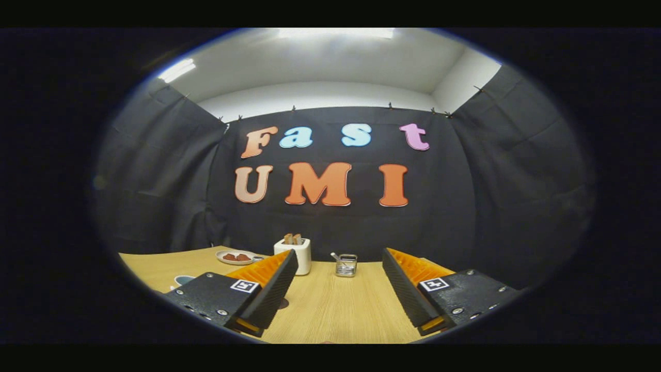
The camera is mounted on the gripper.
Q: distance between the wooden table at (330, 315) and the spot at pixel (322, 295)?
Answer: 0.124 m
Compare the wooden table at (330, 315) with the spot at pixel (467, 243): which one is closer to the camera?
Answer: the wooden table at (330, 315)
I need to know which of the spot at pixel (208, 109) and the spot at pixel (353, 222) is farther from the camera.
Answer: the spot at pixel (208, 109)
